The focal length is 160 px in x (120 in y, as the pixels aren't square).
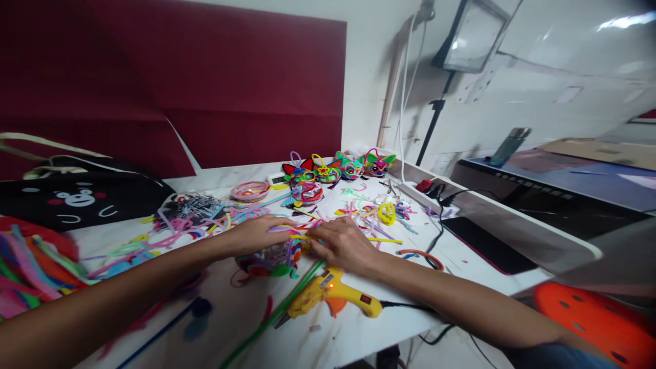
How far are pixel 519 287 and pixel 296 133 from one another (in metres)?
0.693

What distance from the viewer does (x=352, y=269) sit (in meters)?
0.221

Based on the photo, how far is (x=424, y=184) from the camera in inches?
18.37

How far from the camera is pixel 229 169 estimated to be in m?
0.545

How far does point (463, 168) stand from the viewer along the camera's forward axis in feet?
3.089

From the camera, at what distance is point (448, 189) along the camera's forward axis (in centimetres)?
44.3

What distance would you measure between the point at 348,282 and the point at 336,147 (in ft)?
1.863

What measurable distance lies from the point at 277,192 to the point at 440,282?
49.3 centimetres

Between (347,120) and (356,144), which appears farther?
(356,144)

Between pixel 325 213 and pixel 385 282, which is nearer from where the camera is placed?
pixel 385 282

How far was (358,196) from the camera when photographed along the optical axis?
0.514 m

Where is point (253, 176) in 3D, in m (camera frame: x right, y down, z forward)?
(-0.287, -0.049, 0.570)

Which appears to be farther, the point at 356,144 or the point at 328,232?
the point at 356,144

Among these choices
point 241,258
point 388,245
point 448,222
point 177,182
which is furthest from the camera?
point 177,182

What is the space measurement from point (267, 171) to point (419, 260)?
0.545 meters

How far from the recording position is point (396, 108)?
0.600 metres

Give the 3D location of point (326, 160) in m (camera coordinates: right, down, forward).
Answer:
(-0.028, -0.136, 0.622)

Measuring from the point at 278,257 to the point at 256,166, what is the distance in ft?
1.411

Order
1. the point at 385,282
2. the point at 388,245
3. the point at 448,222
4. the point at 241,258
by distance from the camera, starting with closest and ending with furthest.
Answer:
the point at 385,282 → the point at 241,258 → the point at 388,245 → the point at 448,222

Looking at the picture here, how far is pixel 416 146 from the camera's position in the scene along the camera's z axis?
77.1 centimetres

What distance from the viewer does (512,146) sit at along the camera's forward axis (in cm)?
73.4

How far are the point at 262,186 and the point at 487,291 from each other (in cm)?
58.2

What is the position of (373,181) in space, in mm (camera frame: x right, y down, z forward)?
(148, -28, 603)
